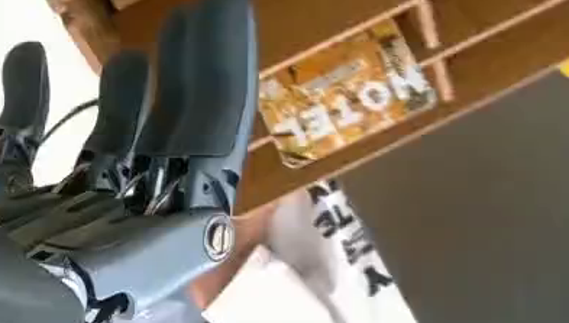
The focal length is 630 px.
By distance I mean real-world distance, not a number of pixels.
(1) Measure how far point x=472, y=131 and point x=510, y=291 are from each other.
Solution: 3.5 inches.
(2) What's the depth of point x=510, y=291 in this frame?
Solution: 12.7 inches.
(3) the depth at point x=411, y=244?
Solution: 13.5 inches.
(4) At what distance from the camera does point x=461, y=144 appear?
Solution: 14.4 inches.
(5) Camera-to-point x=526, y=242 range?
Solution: 13.1 inches.
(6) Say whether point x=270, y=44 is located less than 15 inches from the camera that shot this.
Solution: Yes.
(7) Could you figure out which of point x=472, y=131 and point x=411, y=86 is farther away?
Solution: Point x=472, y=131.
